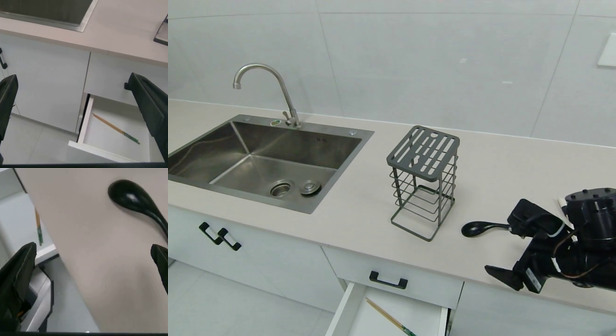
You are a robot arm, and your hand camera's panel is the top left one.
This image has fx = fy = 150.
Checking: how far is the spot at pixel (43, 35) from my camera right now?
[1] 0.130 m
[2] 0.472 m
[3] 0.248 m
2
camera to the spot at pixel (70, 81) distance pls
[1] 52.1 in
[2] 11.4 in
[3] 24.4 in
3
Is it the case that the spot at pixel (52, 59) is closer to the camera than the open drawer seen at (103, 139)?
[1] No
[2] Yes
2
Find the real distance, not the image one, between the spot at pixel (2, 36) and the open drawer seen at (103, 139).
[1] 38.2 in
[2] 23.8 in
2
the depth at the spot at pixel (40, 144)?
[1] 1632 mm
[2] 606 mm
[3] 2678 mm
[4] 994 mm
4
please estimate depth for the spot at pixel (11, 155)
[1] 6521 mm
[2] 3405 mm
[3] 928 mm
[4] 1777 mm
3
